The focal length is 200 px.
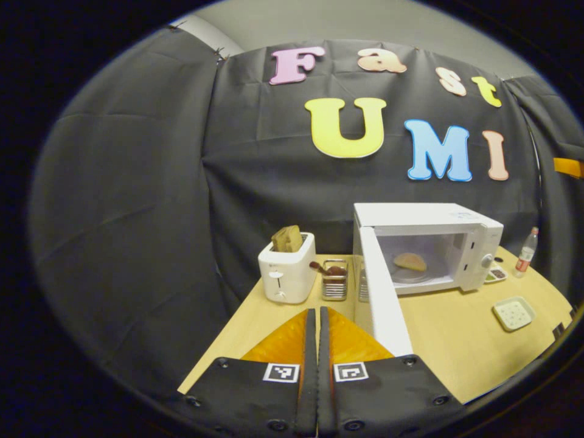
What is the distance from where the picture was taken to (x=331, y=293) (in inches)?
20.94

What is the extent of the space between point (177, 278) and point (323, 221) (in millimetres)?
683

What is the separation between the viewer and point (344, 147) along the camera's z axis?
72.2 centimetres

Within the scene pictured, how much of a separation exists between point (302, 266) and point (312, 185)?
16.41 inches

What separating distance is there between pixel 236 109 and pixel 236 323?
0.976m

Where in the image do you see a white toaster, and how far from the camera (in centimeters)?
[286,267], 49.4 centimeters

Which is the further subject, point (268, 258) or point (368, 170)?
point (368, 170)

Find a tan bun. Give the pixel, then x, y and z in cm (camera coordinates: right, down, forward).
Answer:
(410,261), at (39.2, 16.4, 54.8)

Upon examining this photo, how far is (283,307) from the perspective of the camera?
533mm

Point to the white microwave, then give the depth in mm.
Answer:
[463, 234], 404 mm

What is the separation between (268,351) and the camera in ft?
0.268

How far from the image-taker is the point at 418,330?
1.110 feet

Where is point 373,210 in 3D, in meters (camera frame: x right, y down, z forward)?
(0.260, -0.033, 0.580)

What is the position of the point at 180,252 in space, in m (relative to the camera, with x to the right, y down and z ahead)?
(-0.465, 0.149, 0.699)

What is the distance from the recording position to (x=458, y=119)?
1.822 feet

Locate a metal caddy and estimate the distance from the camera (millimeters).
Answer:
[334,280], 522 millimeters

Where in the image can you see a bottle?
(527, 252)

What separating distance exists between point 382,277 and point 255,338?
0.379 meters

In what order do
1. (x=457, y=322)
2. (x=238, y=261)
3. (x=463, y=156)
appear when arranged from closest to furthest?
(x=457, y=322) → (x=463, y=156) → (x=238, y=261)

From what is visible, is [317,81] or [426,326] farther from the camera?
[317,81]

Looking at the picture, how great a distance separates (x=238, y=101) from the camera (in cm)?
75.6

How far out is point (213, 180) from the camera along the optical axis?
0.854 meters
